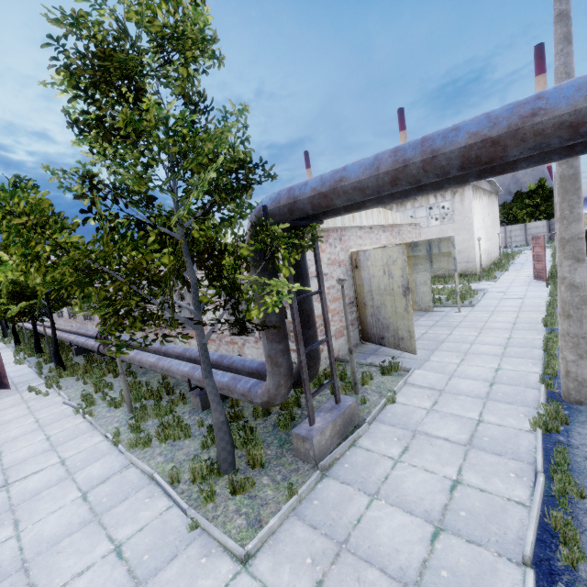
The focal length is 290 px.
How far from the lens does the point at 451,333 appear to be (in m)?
12.2

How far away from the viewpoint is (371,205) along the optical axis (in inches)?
211

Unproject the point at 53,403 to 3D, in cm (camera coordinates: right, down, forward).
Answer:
(-930, 425, 1138)

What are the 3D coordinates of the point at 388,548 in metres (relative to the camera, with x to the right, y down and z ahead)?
(1.30, 3.51, 4.03)

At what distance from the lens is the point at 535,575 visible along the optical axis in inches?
133

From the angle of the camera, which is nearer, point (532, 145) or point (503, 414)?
point (532, 145)

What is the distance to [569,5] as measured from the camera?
5508mm

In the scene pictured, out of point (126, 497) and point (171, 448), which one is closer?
point (126, 497)

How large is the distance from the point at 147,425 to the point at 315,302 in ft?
21.0

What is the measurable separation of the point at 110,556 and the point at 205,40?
822 cm

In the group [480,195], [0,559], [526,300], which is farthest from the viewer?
[480,195]

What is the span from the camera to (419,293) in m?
16.0

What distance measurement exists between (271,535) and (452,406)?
501cm

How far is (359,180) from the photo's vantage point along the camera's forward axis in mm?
4148

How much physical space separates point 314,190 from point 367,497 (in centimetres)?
514

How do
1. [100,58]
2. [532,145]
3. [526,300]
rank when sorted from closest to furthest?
[532,145], [100,58], [526,300]

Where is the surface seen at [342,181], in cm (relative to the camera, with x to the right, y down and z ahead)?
(72, -165, 432)

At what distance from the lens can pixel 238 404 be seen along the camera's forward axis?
855cm

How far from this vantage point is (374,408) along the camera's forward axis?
296 inches

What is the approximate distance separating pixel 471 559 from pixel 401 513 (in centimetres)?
100

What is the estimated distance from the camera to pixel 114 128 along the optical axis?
191 inches

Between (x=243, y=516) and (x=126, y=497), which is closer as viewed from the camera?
(x=243, y=516)

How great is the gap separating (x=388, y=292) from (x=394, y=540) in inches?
308
